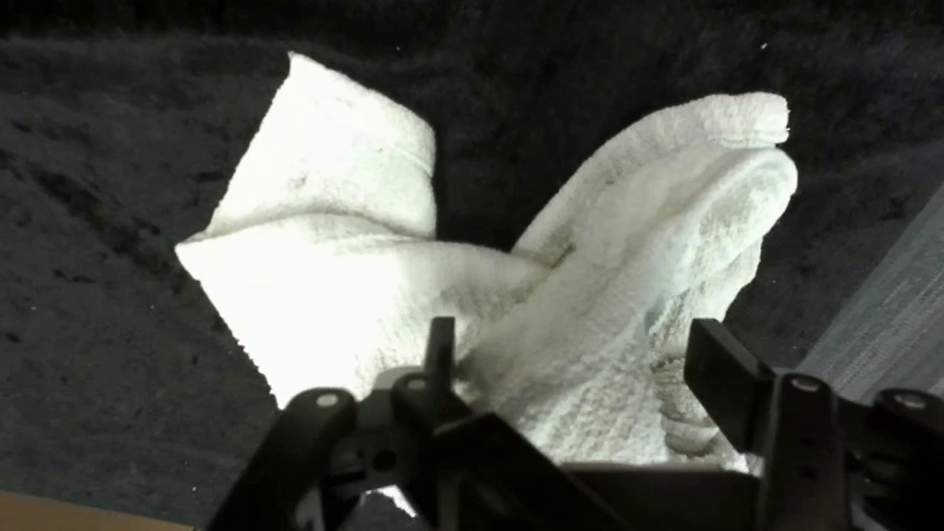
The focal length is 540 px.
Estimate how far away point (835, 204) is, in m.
0.210
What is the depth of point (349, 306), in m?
0.174
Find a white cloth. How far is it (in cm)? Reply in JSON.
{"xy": [332, 296], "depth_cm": 17.5}
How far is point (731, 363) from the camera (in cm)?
13.6
